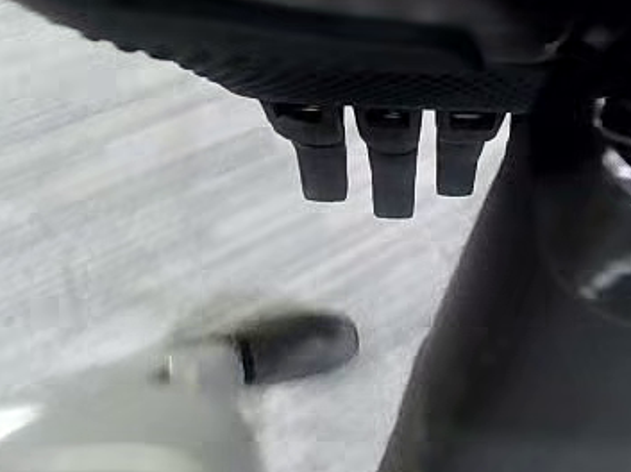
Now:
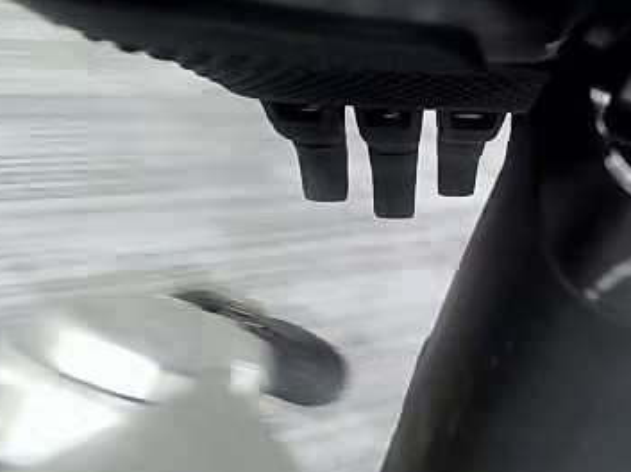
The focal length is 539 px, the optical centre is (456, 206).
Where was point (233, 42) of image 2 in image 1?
on the gripper
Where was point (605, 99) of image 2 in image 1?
moved
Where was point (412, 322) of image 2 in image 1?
[406, 319]
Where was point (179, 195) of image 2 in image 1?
[121, 291]
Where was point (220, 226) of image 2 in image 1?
[175, 304]
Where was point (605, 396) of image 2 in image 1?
on the gripper
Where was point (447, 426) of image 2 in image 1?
on the gripper
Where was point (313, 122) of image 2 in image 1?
on the gripper
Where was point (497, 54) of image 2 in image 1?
on the gripper
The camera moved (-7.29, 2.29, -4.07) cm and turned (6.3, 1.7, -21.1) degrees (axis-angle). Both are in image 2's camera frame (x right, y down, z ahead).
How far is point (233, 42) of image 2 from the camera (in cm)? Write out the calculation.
Match in image 1: it moves with the camera, so can't triangulate
Depth by eye ≈ 6.2 cm
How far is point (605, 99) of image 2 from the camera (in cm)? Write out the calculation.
Match in image 1: it moved, so can't triangulate
Depth by eye ≈ 6.0 cm
